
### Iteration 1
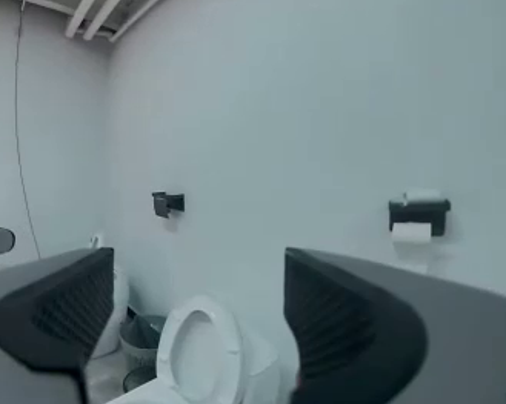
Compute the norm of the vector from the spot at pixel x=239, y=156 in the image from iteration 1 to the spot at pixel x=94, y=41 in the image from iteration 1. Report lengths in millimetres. Roughly 2067 mm in a straight line.
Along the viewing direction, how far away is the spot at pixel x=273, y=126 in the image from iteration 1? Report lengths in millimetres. The camera is 896 mm from the spot at pixel x=273, y=126 in the image from iteration 1.

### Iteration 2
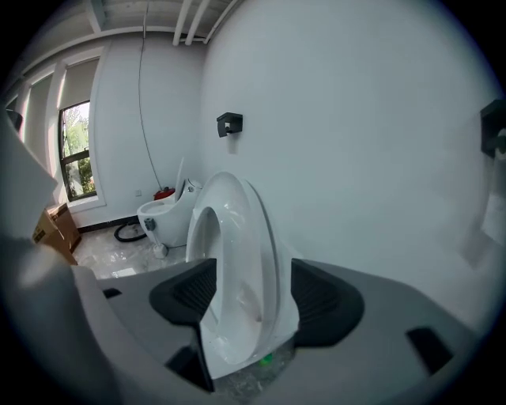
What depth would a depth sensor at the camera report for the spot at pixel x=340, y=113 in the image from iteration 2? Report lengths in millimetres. 253 mm.

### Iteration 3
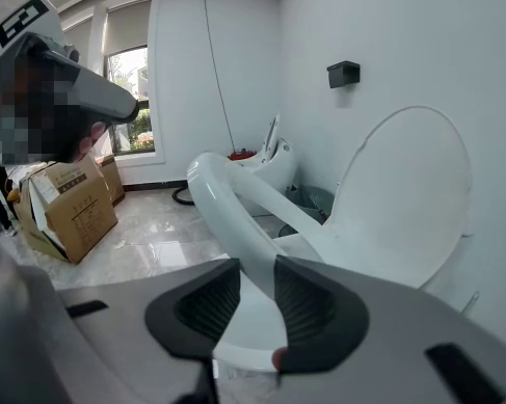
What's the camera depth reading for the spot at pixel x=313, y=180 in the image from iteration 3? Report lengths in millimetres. I'd estimate 1253 mm.
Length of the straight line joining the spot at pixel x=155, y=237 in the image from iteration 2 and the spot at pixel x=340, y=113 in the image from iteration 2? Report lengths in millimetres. I'd say 1380 mm.
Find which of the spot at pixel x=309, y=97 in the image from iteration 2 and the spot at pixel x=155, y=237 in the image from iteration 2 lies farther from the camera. The spot at pixel x=155, y=237 in the image from iteration 2, by depth.
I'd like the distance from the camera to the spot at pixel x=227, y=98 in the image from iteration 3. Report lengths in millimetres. That's 1494 mm.
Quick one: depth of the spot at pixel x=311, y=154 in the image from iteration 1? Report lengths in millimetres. Looks like 834 mm.
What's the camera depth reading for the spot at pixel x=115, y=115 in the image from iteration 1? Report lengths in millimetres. That's 1644 mm.
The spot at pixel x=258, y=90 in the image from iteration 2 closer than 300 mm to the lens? no
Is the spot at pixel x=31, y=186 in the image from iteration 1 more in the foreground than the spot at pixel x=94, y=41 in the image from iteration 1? yes
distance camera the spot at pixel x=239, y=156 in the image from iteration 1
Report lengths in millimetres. Roughly 1002 mm.
